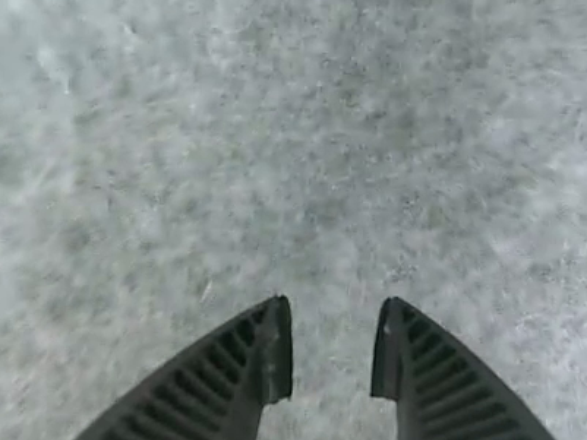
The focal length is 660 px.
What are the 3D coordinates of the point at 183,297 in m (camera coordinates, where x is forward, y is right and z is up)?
(0.183, -0.030, -0.021)

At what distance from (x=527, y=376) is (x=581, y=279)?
0.031 m

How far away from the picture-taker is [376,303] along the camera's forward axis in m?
0.183

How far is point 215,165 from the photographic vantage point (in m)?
0.181

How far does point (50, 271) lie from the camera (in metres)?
0.183

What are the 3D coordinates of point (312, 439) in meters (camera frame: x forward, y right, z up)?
(0.185, 0.005, -0.061)

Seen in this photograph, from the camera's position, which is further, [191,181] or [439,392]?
[191,181]

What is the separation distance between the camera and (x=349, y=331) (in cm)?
18.3

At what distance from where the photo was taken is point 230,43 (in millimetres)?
180

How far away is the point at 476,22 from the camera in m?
0.180

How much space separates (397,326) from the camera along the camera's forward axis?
0.390 feet

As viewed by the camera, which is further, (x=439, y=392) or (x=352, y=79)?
(x=352, y=79)

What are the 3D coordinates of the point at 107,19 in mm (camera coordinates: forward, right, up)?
(179, -49, 53)

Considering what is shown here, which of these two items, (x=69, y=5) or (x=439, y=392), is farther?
(x=69, y=5)

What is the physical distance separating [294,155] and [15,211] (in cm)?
7.5

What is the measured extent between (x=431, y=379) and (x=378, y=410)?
8.5 centimetres

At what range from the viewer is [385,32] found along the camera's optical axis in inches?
7.09

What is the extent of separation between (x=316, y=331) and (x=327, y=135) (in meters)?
0.054

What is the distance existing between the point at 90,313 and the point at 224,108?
66 millimetres

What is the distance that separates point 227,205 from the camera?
182 millimetres

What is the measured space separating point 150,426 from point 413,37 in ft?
0.421
